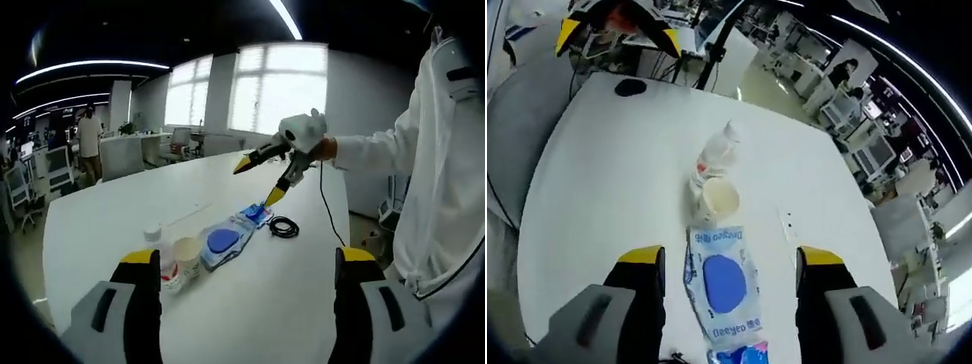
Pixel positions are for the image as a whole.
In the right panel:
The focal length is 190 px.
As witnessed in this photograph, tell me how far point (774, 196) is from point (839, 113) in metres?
2.782

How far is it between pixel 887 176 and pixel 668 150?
2.815 metres

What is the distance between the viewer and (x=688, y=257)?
29.7 cm

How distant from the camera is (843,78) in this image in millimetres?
2455

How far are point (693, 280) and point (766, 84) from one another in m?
3.668

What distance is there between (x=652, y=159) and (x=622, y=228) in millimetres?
167

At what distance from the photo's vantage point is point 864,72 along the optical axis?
3.428m

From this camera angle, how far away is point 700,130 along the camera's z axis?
1.632 ft

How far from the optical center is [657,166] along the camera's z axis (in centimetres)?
37.3

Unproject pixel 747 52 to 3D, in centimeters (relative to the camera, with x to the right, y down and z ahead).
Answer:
(20.1, -137.9, 163.8)

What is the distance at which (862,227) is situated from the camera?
60.1 cm

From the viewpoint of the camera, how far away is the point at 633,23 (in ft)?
0.555

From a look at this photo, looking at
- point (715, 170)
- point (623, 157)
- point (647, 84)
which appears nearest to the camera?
point (715, 170)

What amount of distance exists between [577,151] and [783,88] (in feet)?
13.473

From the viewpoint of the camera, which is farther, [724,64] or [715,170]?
[724,64]

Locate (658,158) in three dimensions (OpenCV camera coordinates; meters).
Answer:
(-0.156, -0.051, 0.387)

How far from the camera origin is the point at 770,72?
393.6 cm

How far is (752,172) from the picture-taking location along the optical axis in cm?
49.0

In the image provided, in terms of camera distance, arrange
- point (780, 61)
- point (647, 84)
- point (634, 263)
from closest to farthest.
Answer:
point (634, 263) → point (647, 84) → point (780, 61)

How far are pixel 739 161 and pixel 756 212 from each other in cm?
14.8

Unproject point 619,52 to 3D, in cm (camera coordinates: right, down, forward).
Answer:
(-113.5, -129.9, 131.0)

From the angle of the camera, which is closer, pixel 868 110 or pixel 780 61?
pixel 868 110

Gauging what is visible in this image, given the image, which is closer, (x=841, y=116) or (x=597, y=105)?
(x=597, y=105)
